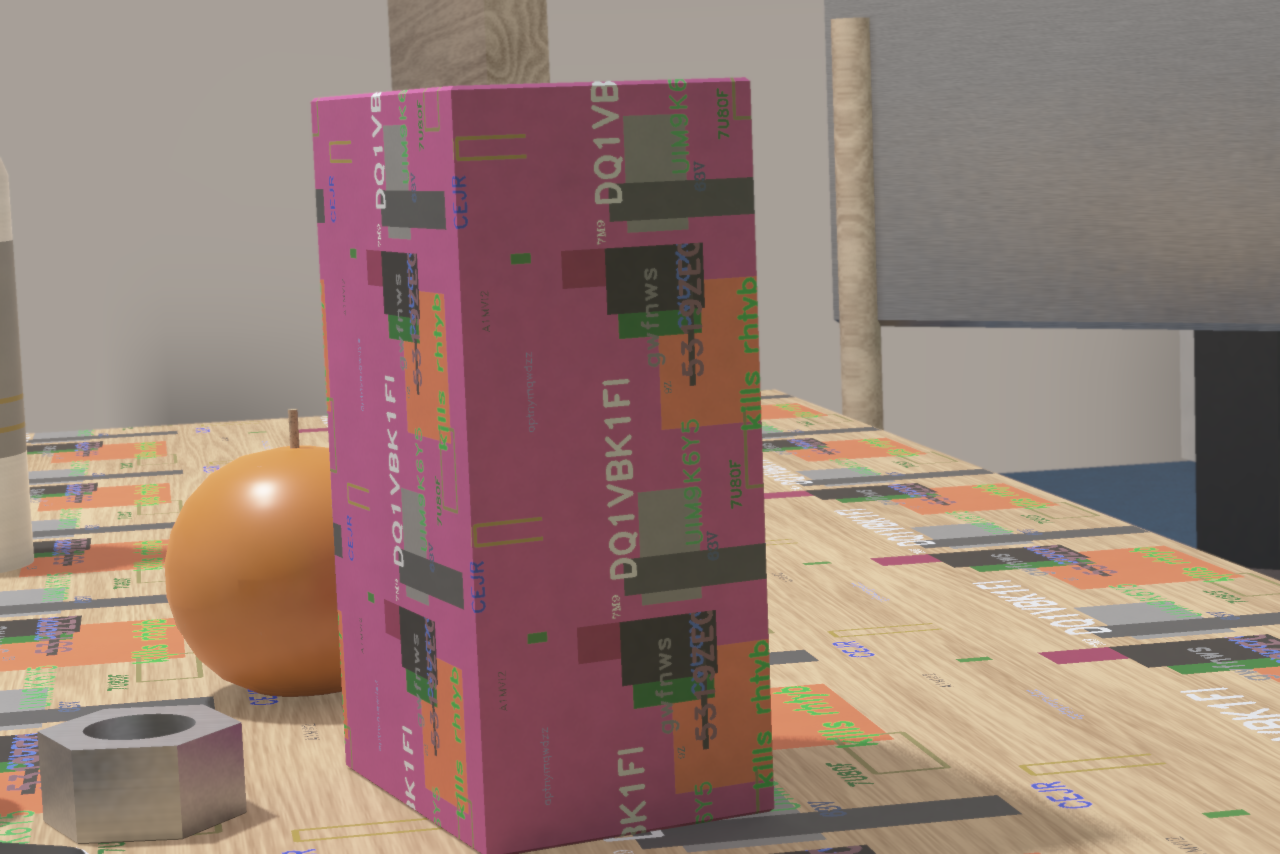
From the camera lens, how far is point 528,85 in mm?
502

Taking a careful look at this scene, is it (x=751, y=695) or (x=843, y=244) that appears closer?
(x=751, y=695)

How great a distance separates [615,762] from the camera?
1.715 ft

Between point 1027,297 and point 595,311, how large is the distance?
3.856 ft

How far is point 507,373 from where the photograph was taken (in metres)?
0.505

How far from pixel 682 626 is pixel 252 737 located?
0.488 feet

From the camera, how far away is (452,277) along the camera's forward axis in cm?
50.2

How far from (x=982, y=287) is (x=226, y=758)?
1.178 m

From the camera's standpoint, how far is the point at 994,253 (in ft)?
5.462

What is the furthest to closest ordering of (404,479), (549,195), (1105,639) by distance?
(1105,639) → (404,479) → (549,195)

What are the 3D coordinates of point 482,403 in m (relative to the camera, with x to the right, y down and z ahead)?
(-0.031, -0.005, 0.503)

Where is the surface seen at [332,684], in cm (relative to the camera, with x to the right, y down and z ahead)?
(-7.9, 6.6, 65.4)

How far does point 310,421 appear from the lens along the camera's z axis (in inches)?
52.28

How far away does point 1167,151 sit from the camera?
5.224 ft

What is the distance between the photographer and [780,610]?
0.763 meters

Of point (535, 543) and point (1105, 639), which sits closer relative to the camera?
point (535, 543)
